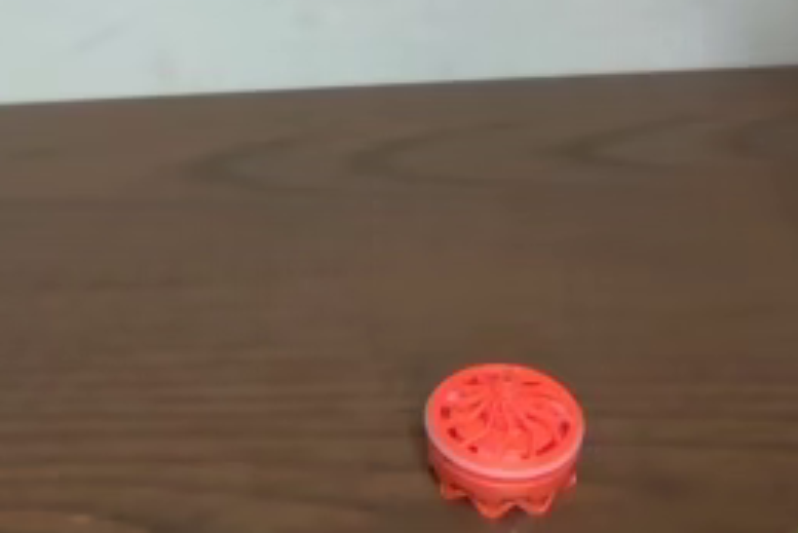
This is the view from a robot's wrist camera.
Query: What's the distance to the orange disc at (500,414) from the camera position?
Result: 0.333 metres from the camera.
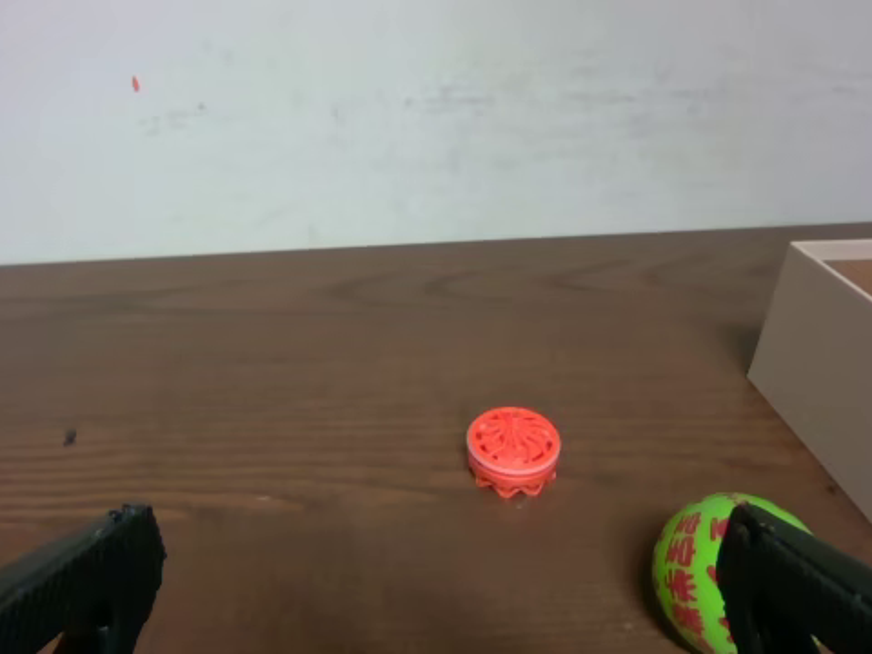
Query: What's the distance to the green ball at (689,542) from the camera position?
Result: 0.232 metres from the camera.
